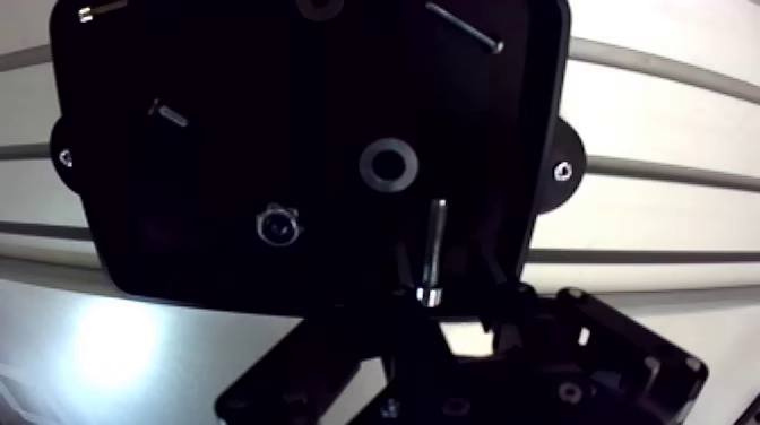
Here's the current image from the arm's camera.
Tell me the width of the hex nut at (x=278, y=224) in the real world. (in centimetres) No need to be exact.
2cm.
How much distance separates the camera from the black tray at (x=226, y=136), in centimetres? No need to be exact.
16cm.
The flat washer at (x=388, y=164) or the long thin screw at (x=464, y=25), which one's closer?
The long thin screw.
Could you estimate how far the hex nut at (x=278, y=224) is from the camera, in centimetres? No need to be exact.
18cm.
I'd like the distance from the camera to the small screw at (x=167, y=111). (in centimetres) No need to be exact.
16cm.
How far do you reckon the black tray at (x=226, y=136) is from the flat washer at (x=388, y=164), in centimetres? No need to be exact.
7cm.
